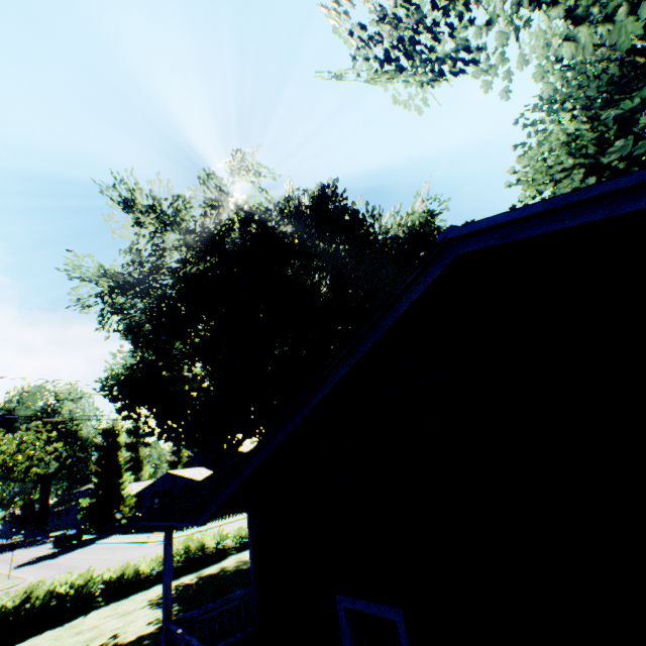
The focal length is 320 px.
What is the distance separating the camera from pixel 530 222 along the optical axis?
2.41 m

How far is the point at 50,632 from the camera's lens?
40.7 feet

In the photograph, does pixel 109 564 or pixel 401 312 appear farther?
pixel 109 564

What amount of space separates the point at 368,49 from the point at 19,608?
77.3 ft

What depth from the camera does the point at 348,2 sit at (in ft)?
23.6

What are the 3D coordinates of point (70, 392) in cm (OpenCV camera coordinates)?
(-6091, 1666, 7781)

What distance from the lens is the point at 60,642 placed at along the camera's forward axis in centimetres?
1130

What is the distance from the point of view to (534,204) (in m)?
2.33

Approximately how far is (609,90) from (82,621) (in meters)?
27.1

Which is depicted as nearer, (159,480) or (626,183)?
(626,183)

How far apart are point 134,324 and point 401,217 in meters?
16.8

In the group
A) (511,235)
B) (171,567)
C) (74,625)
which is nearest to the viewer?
(511,235)

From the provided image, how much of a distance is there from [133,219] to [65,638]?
1982cm

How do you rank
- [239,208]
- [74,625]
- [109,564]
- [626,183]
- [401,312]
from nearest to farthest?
[626,183], [401,312], [74,625], [239,208], [109,564]

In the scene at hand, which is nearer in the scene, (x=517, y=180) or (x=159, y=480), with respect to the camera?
(x=517, y=180)

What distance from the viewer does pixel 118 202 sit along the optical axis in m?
18.8

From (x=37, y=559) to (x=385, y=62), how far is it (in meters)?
50.1

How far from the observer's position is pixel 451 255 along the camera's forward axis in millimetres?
2865

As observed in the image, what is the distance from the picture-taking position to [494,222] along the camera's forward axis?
2531 millimetres

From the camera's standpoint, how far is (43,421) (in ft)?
217

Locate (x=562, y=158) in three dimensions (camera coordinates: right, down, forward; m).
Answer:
(8.15, -5.58, 10.98)

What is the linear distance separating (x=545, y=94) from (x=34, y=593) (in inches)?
999

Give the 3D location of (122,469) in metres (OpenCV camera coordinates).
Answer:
(-30.16, 22.11, 48.62)
